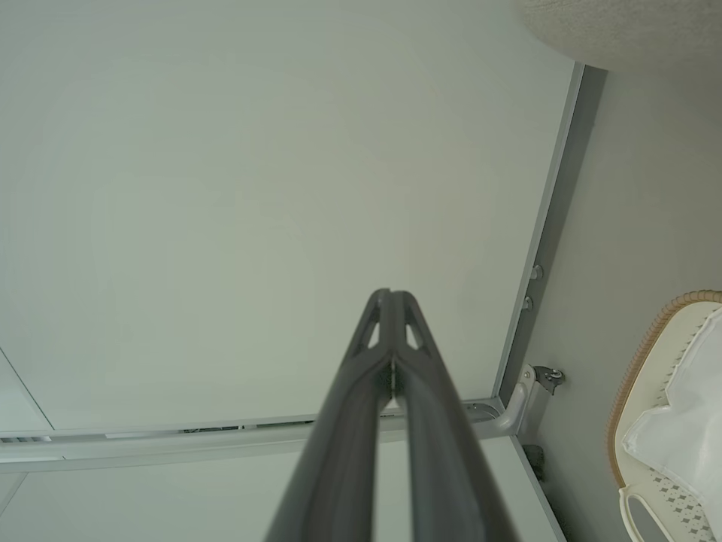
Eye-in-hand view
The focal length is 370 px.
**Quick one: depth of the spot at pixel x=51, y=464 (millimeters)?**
803 millimeters

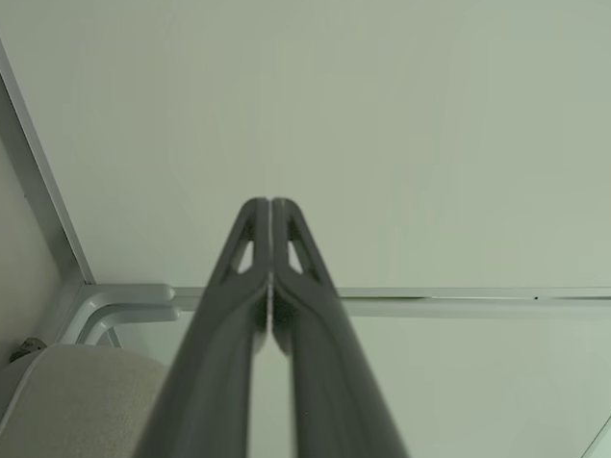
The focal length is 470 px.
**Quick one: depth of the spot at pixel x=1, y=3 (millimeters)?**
551 millimeters

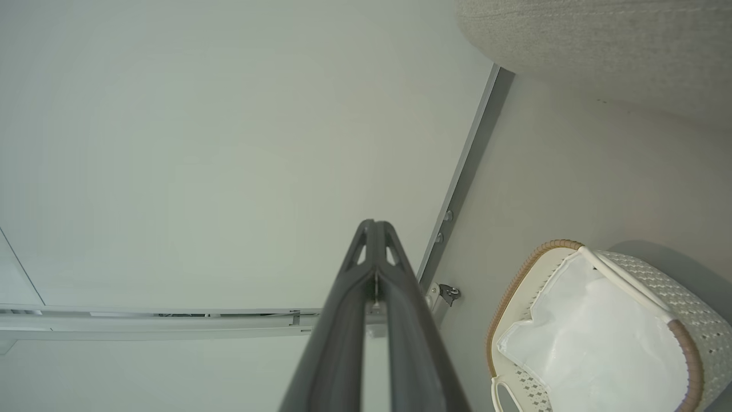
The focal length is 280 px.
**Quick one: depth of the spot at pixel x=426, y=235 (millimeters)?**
872 millimeters

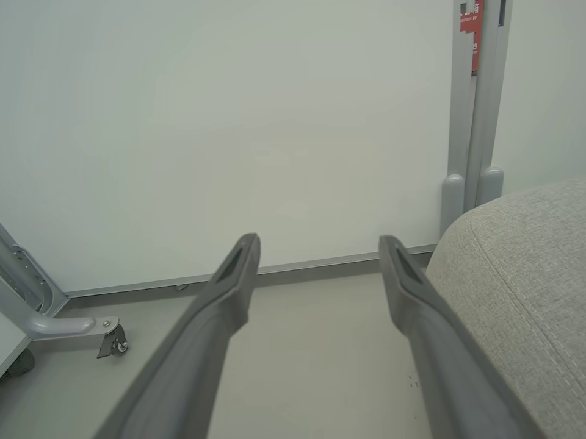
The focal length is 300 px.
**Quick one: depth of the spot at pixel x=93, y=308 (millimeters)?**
827 millimeters

